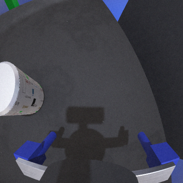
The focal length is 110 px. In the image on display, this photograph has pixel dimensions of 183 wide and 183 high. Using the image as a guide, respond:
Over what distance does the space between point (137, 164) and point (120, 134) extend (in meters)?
0.106

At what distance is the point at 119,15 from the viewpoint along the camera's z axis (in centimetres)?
128.1

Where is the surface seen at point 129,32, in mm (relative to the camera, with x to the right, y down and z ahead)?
(222, -357, 530)

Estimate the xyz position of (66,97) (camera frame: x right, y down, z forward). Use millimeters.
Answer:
(-52, 12, 218)

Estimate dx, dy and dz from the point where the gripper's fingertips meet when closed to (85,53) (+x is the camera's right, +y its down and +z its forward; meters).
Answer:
(-0.020, -0.150, 0.115)

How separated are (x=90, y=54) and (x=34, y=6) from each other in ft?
1.000

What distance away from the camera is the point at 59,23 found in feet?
0.815

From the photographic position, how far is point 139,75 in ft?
0.814

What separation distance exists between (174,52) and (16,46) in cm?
55.0

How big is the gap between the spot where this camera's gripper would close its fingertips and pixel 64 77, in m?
0.148

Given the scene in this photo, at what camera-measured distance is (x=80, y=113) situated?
0.708 feet

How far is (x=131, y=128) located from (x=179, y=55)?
1.130ft

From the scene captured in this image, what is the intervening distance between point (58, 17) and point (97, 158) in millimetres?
390

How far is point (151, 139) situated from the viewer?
0.732ft

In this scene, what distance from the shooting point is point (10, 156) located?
0.570 ft

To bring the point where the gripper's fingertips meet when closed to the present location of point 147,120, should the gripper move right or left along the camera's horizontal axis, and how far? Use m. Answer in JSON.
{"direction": "right", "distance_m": 0.136}

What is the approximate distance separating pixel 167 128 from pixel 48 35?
27.40 inches

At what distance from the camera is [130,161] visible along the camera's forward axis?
0.207 metres

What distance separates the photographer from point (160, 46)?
1.212 ft

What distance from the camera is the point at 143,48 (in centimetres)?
47.8

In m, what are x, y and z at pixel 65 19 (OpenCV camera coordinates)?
(-0.080, -0.211, 0.253)
